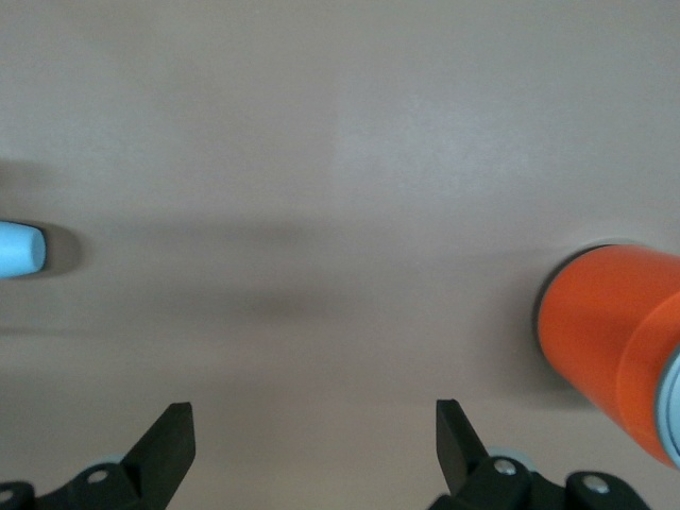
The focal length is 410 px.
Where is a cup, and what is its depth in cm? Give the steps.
Position in the image: (21, 250)
Edge pixels: (23, 224), (23, 275)
Apparent size = 275 − 224 = 51 px
Real size ≈ 6.2 cm
Depth = focal length × real size ÷ apparent size = 410 × 6.2 ÷ 51 = 49.8 cm
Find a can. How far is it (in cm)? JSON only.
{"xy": [617, 340], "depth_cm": 35.1}
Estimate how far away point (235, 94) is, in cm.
47.9
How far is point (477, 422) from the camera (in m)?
0.534
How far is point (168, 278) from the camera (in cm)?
52.2
